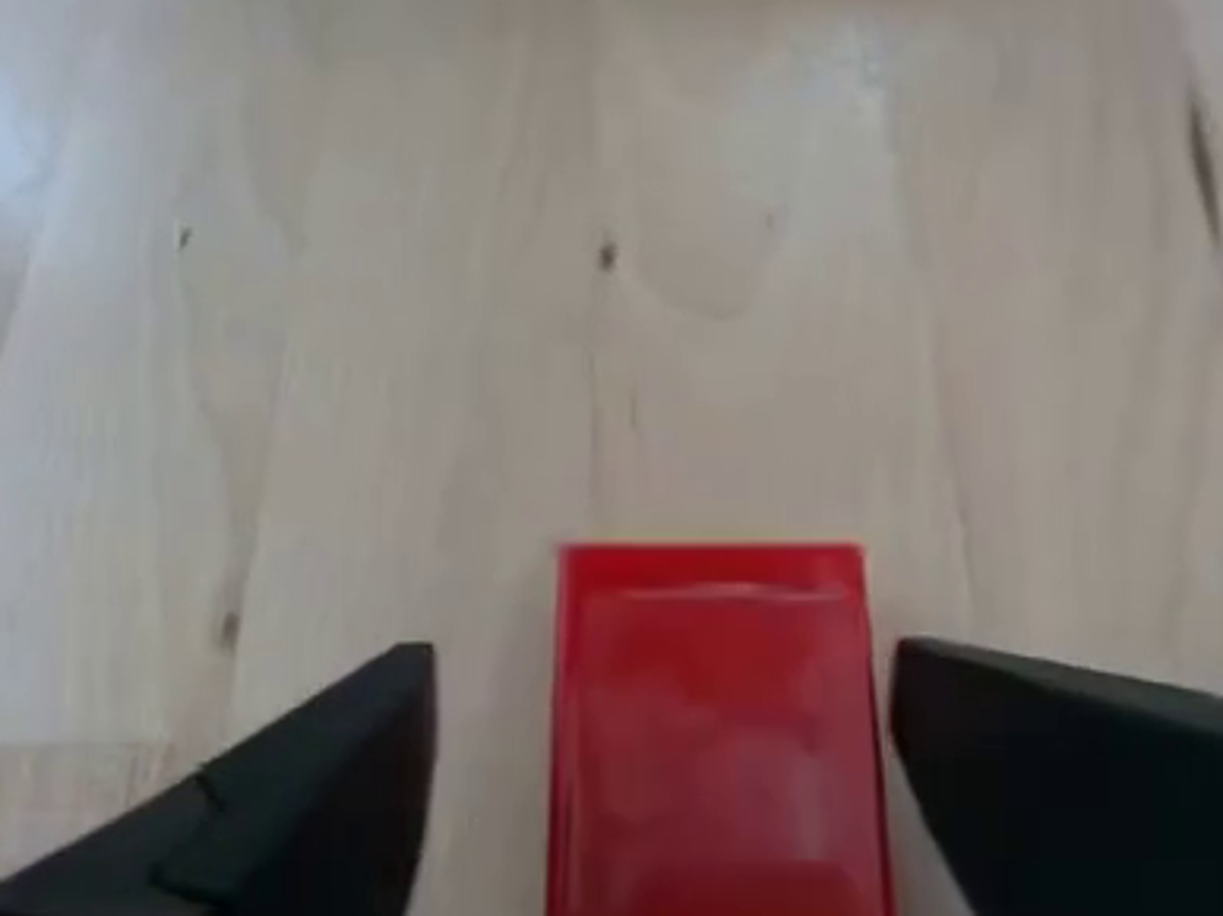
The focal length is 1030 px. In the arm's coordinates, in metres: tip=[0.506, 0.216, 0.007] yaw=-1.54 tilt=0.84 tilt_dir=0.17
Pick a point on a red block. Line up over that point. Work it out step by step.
Red block: at (715, 788)
Spot straight below the gripper: (682, 689)
Offset right in the image ≈ 0.003 m
Offset up in the image ≈ -0.010 m
Image right, in the arm's axes = (cos(yaw), sin(yaw)) = (cos(-1.54), sin(-1.54)) = (0.031, -1.000)
Image up, in the arm's axes = (-sin(yaw), cos(yaw)) = (1.000, 0.031)
Move = offset right × image right + offset up × image up = 0.003 × (0.031, -1.000) + (-0.010) × (1.000, 0.031) = (-0.010, -0.003) m
Goal = tip + move = (0.506, 0.216) + (-0.010, -0.003) = (0.496, 0.213) m
Distance to move = √((-0.010)² + (-0.003)²) = 0.010 m
Lined up before moving (within 0.02 m)? 0.010 < 0.02, so yes
